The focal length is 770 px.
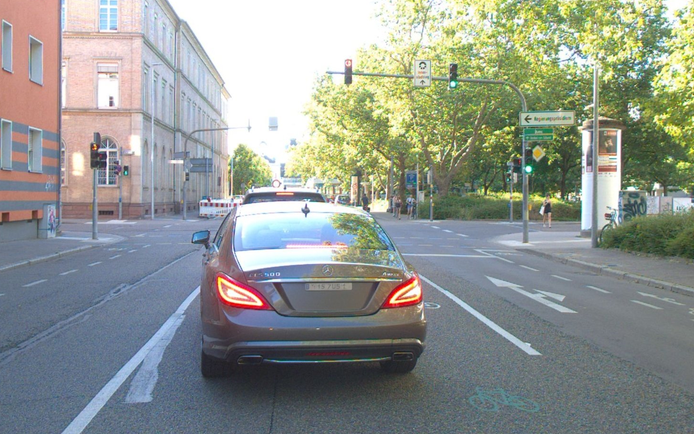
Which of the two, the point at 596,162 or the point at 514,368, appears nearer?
the point at 514,368

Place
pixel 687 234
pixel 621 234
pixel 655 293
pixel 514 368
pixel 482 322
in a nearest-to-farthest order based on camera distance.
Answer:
1. pixel 514 368
2. pixel 482 322
3. pixel 655 293
4. pixel 687 234
5. pixel 621 234

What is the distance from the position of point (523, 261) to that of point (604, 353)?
11.9m

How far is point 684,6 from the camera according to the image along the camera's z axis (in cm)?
1667

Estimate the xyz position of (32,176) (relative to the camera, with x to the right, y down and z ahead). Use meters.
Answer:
(-9.99, -1.22, 23.93)

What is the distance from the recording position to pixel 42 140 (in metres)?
25.0

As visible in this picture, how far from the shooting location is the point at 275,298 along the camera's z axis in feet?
18.5

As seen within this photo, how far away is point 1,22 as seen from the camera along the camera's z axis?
69.8 feet

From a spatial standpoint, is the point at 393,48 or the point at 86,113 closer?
the point at 86,113

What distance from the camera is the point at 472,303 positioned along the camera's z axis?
37.1ft

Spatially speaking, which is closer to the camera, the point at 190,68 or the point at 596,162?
the point at 596,162

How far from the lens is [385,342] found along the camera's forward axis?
18.6ft

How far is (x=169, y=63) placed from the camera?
171ft

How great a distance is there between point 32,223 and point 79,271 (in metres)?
10.2

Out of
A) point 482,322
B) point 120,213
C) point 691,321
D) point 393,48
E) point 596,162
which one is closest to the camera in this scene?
point 482,322

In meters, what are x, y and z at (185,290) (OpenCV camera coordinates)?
(-2.57, 1.12, 12.16)

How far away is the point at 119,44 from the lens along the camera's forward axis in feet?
142

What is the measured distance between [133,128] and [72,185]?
4645 millimetres

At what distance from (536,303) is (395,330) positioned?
631 centimetres

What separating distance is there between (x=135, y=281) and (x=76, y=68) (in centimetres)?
3269

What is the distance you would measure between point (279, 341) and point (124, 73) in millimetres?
40710

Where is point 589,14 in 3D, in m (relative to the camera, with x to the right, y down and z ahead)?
(6.76, -5.39, 21.67)

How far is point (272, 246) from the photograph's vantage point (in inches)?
239
